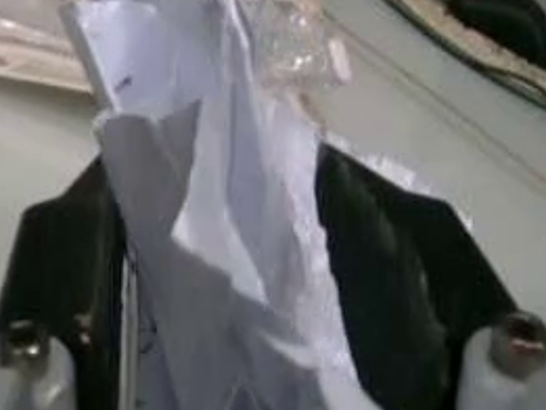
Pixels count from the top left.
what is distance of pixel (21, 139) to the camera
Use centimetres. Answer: 20.0
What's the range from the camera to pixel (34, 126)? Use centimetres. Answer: 20.8
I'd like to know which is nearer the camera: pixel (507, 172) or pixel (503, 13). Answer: pixel (507, 172)
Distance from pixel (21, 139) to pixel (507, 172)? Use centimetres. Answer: 28.2
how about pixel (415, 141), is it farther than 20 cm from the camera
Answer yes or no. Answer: Yes.
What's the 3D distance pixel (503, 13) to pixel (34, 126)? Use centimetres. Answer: 53.1
